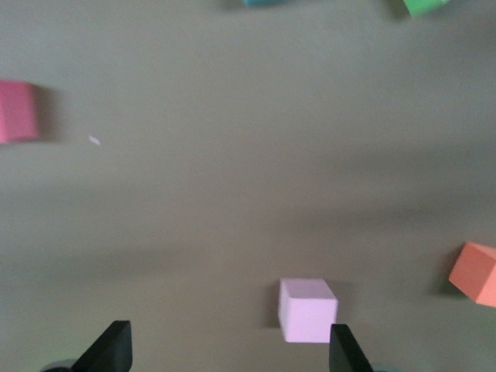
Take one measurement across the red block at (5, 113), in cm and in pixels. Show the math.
Real span ≈ 6.2 cm
Opposite edges: (5, 80), (5, 142)
Apparent span = 142 − 80 = 62 px
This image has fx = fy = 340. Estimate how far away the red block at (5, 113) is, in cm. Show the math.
Depth = focal length × real span / apparent span = 340 × 6.2 / 62 = 34.0 cm
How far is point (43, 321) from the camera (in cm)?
45.6
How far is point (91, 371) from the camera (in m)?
0.114
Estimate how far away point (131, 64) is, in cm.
37.2
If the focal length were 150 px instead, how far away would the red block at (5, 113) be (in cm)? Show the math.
Depth = focal length × real span / apparent span = 150 × 6.2 / 62 = 15.0 cm
